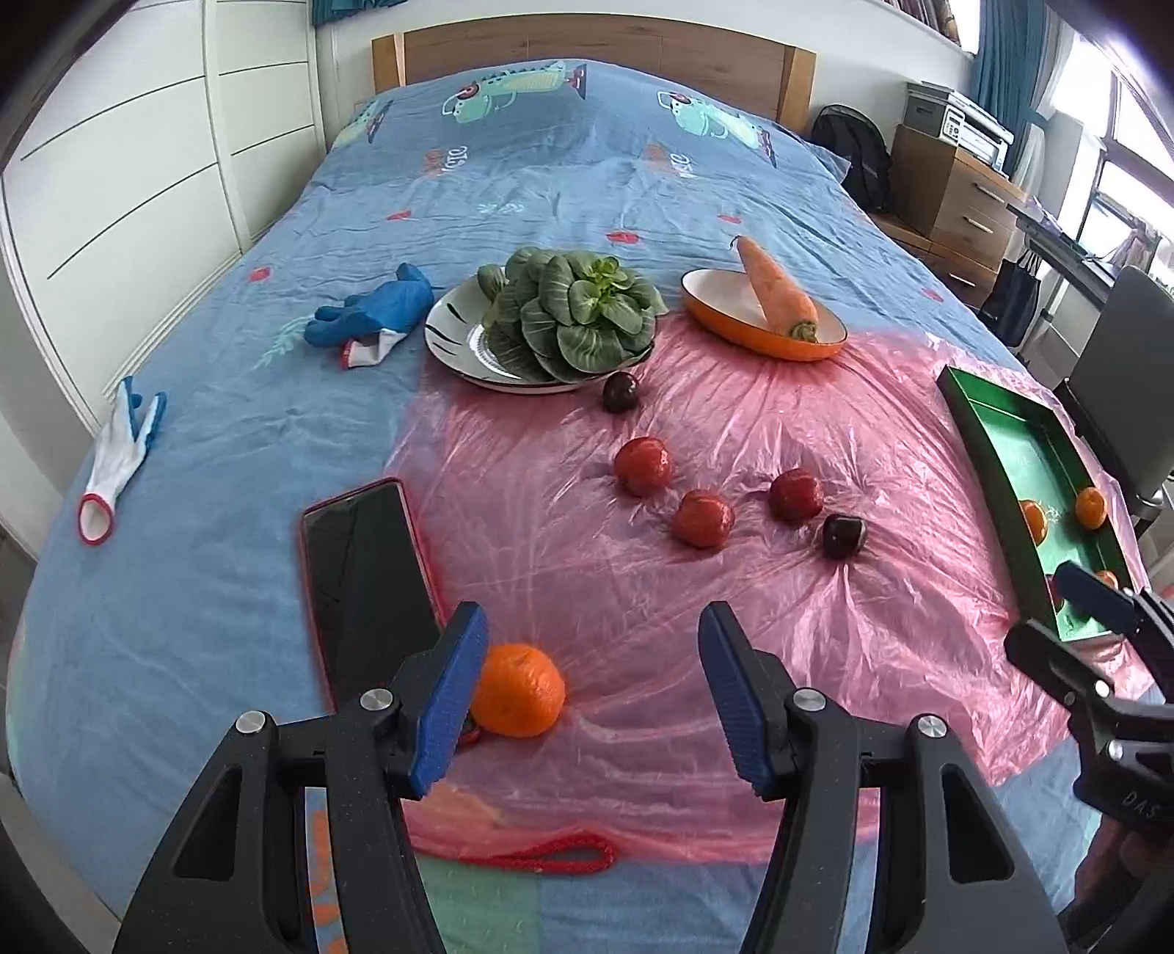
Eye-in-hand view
the red fruit @ 642,465 range from camera - 9.9 inches
the red fruit @ 642,465 width across - 1.3 inches
far object the orange dish @ 719,296 vs the carrot @ 789,306 - the orange dish
